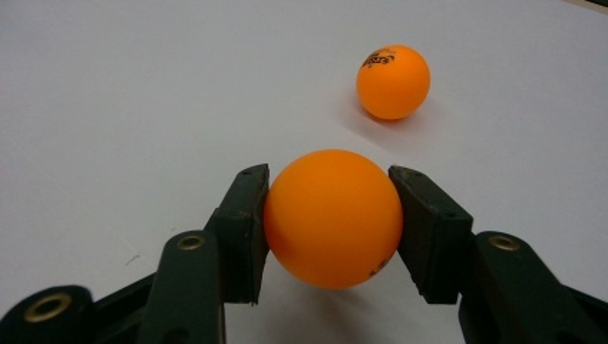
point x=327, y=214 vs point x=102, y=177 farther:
point x=102, y=177
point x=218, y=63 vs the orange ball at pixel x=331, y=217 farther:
point x=218, y=63
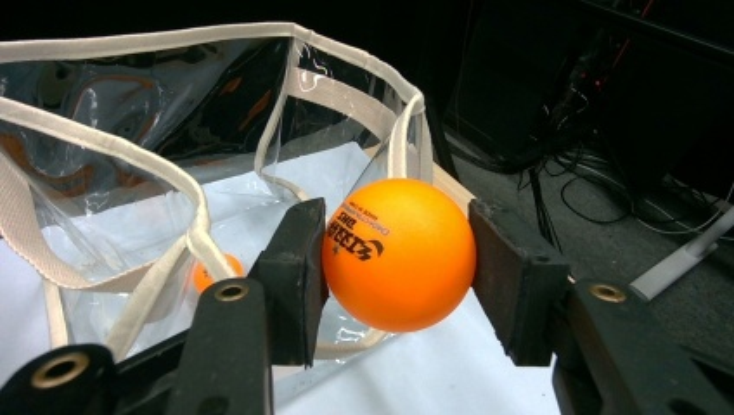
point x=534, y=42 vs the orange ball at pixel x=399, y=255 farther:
point x=534, y=42
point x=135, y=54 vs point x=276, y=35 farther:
point x=276, y=35
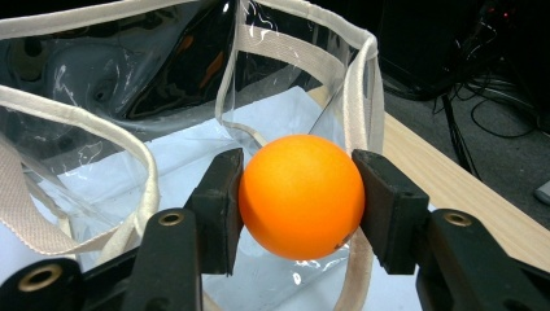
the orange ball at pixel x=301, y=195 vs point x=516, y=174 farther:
point x=516, y=174
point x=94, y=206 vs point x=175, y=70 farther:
point x=94, y=206
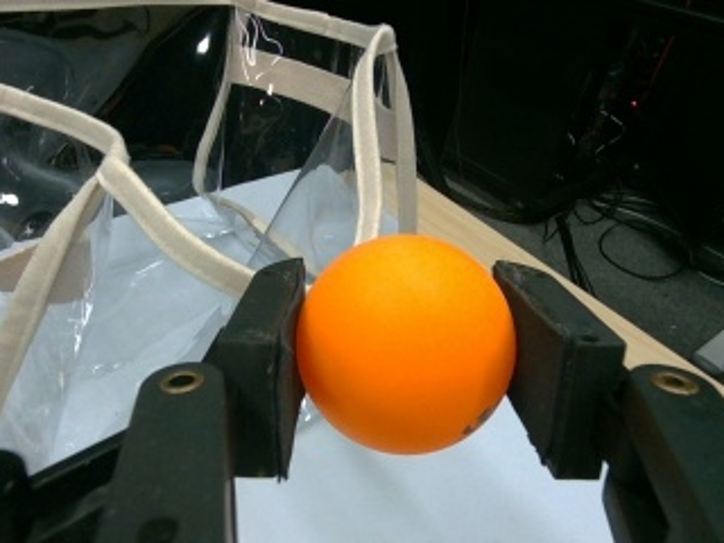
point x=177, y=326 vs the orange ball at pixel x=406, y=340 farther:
point x=177, y=326
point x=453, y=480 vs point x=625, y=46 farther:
point x=625, y=46
